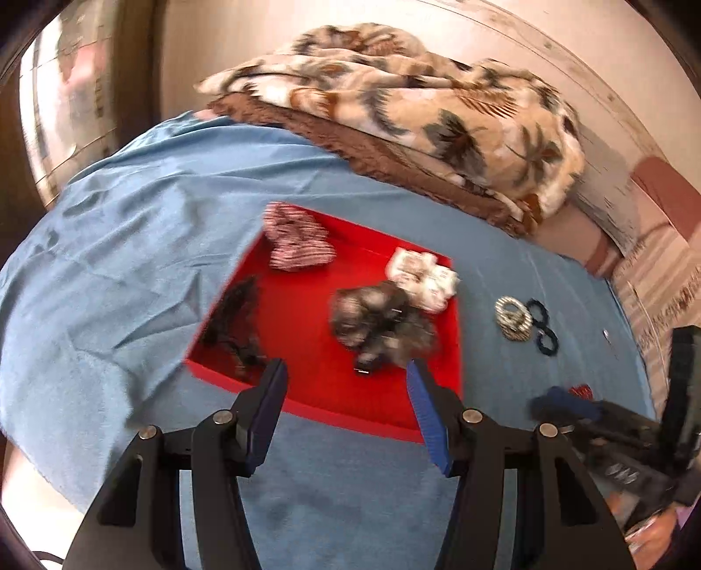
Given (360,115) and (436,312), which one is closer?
(436,312)

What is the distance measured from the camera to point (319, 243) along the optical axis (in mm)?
304

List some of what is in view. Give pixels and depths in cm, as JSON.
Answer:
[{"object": "white scrunchie", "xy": [422, 276], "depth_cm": 30.8}, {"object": "checked scrunchie", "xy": [295, 243], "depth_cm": 29.2}, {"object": "leaf-patterned blanket", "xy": [415, 109], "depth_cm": 41.6}, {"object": "grey-brown furry clip", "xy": [381, 324], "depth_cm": 23.6}, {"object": "red tray", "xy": [307, 385], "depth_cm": 22.7}]

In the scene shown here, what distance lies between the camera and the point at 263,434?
0.252ft

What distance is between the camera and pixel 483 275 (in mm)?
402

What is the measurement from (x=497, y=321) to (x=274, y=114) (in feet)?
2.06

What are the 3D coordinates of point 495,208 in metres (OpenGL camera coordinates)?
(0.330, 0.190, -0.518)

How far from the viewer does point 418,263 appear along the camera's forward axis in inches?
12.42

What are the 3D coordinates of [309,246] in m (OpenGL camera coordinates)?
(-0.043, 0.053, -0.296)

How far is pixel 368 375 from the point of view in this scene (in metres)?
0.25

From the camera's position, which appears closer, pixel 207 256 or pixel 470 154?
pixel 207 256

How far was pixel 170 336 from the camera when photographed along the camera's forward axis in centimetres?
21.6

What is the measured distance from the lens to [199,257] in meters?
0.29

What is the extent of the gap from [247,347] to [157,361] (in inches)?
3.78

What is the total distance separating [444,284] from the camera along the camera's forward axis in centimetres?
29.7

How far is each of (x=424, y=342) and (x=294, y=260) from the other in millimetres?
160

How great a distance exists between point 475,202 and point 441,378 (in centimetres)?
42.6

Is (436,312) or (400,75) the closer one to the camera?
(436,312)
